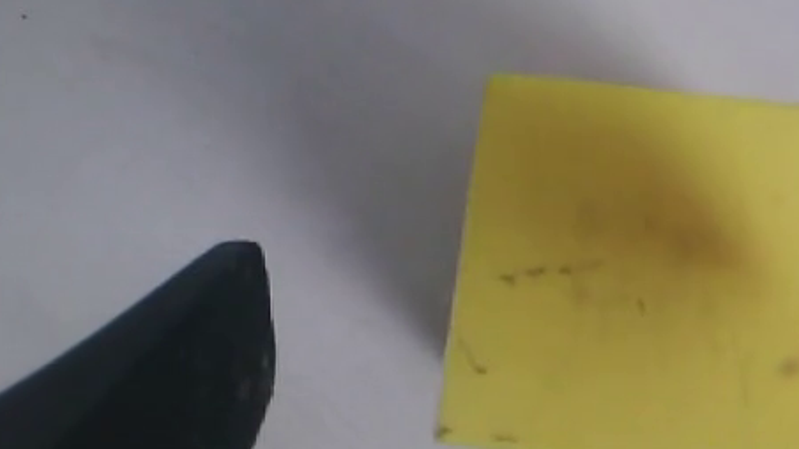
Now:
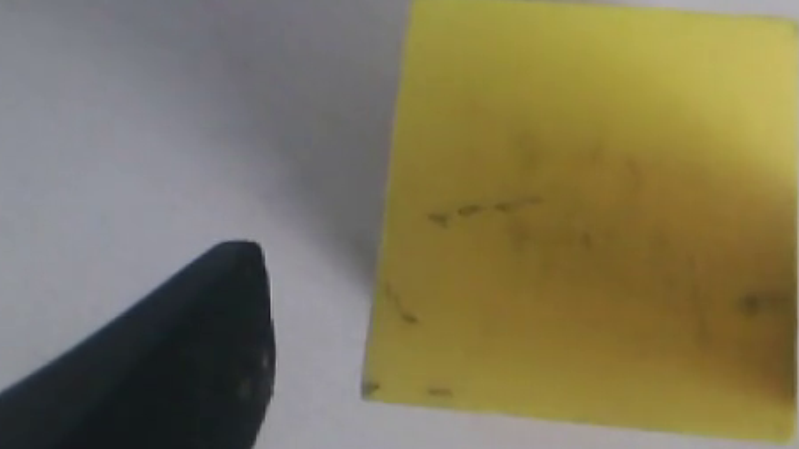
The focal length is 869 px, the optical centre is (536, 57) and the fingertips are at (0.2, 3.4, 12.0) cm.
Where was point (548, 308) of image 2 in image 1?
[604, 365]
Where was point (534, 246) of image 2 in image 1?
[593, 308]
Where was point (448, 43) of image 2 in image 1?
[519, 121]
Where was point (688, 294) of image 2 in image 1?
[731, 357]
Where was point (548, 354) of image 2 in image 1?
[604, 407]
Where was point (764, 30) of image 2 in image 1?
out of view
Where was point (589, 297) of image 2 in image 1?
[642, 357]
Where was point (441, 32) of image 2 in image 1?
[512, 111]
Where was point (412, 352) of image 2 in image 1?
[481, 401]
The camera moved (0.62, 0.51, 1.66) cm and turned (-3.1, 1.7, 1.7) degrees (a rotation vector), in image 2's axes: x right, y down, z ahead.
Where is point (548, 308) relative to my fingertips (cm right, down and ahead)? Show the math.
In image 1: (604, 365)
Lens distortion: small
Corrected for the turn = (604, 365) rotated by (3.1, -1.7, -1.7) degrees = (585, 311)
Parallax in x = 585 - 548 = 37 px
Pixels from centre = 585 - 536 = 49 px
Depth = (focal length * move right - pixels from centre * move ahead) / parallax = (869 * 0.62 - 49 * 1.66) / 37 = (538.78 - 81.34) / 37 = 457.44 / 37 = 12.4 cm
Right of the camera = (x - centre x) * depth / focal length = (548 - 536) * 12.4 / 869 = 0.2 cm
Down from the camera = (y - centre y) * depth / focal length = (308 - 57) * 12.4 / 869 = 3.6 cm
From the fingertips = (right, down, depth) - fingertips = (0.2, 3.6, 12.4) - (0.2, 3.4, 12.0) = (0.0, 0.2, 0.4) cm
Between the fingers? yes
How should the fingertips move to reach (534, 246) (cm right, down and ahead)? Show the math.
In image 1: (593, 308)
Lens distortion: small
Corrected for the turn = (593, 308) rotated by (3.1, -1.7, -1.7) degrees = (573, 256)
Parallax in x = 573 - 534 = 39 px
Pixels from centre = 573 - 536 = 37 px
Depth = (focal length * move right - pixels from centre * move ahead) / parallax = (869 * 0.62 - 37 * 1.66) / 39 = (538.78 - 61.42) / 39 = 477.36 / 39 = 12.2 cm
Right of the camera = (x - centre x) * depth / focal length = (534 - 536) * 12.2 / 869 = 0.0 cm
Down from the camera = (y - centre y) * depth / focal length = (246 - 57) * 12.2 / 869 = 2.7 cm
From the fingertips = (right, down, depth) - fingertips = (0.0, 2.7, 12.2) - (0.2, 3.4, 12.0) = (-0.2, -0.7, 0.2) cm
Between the fingers? maybe
